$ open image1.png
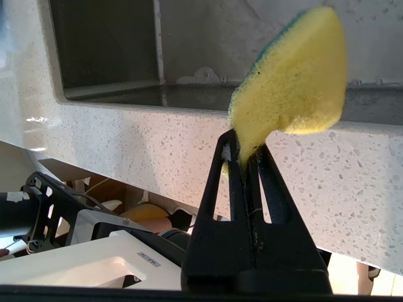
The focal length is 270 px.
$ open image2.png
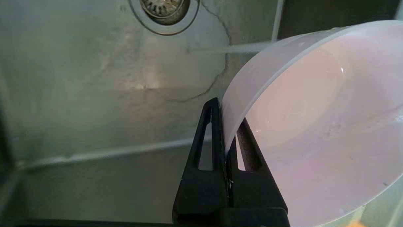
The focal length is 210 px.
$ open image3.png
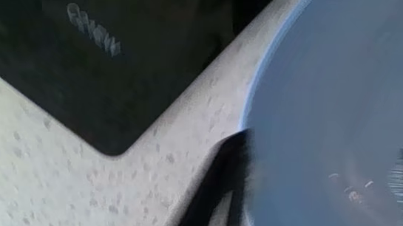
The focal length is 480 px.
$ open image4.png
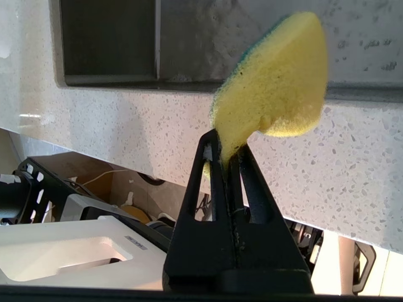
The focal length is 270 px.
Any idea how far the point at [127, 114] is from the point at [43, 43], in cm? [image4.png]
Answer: 23.4 centimetres
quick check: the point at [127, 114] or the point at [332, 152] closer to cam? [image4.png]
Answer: The point at [332, 152]
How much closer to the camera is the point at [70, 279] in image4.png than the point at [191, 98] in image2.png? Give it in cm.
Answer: 18.6 centimetres
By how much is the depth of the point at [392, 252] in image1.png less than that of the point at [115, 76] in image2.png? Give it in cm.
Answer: 18.1 centimetres
